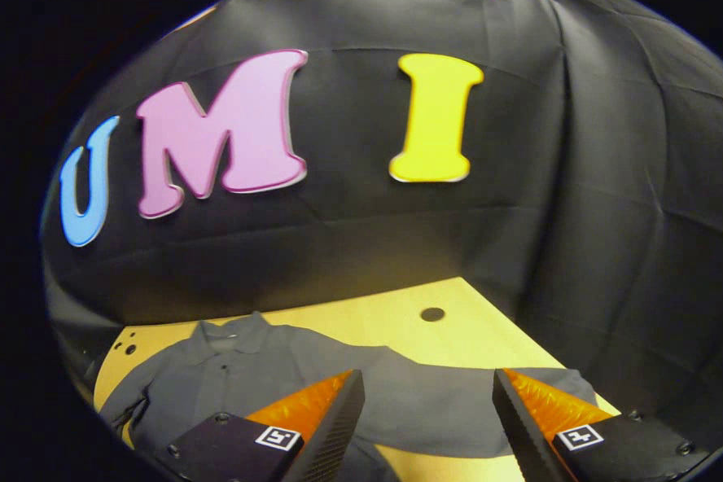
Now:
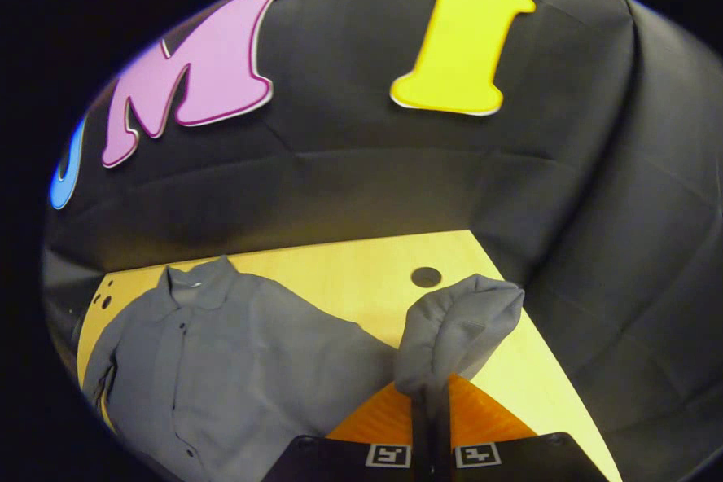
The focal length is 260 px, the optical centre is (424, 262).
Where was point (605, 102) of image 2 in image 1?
[548, 148]
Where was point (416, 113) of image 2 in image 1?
[409, 185]
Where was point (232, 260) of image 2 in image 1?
[264, 316]
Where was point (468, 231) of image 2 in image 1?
[460, 278]
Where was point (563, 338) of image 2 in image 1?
[563, 353]
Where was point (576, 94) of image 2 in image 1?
[523, 149]
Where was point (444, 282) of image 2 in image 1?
[447, 316]
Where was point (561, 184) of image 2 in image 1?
[527, 225]
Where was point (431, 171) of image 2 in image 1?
[424, 230]
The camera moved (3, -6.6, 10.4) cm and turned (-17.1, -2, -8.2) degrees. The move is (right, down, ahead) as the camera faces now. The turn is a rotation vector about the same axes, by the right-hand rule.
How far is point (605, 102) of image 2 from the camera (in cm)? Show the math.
Same point in image 1: (548, 148)
Lens distortion: too large to triangulate
Depth by eye ≈ 32.5 cm
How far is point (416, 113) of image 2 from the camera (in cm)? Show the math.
Same point in image 1: (409, 185)
Lens distortion: too large to triangulate
Depth by eye ≈ 31.8 cm
